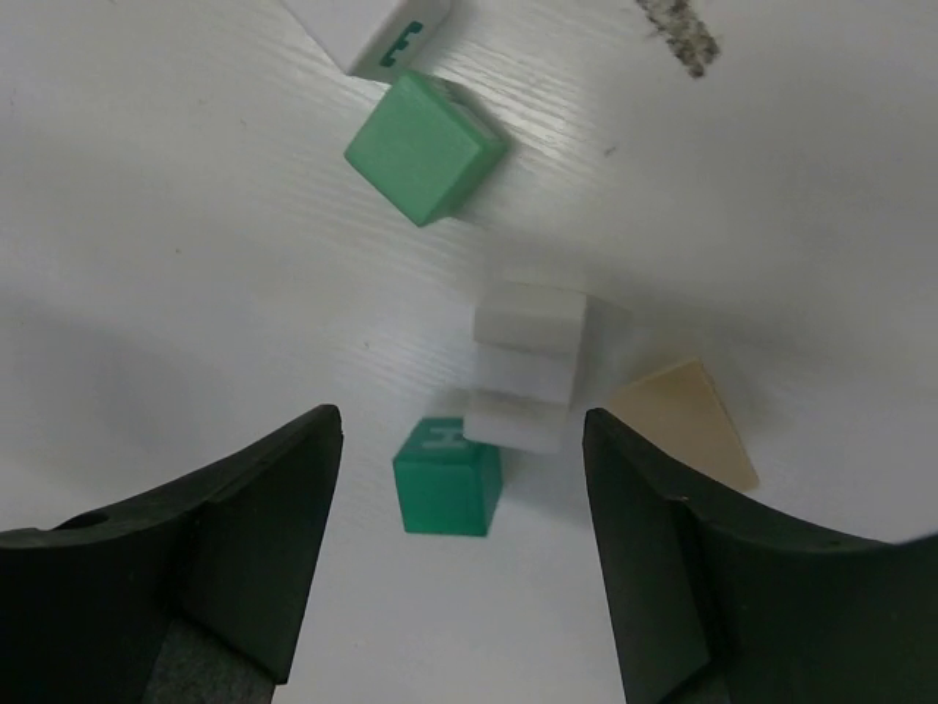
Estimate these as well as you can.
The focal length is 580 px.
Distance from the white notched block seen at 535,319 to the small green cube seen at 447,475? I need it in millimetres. 57
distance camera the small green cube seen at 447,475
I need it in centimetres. 18.2
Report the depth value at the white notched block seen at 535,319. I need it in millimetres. 175
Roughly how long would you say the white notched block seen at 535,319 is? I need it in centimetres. 3.3
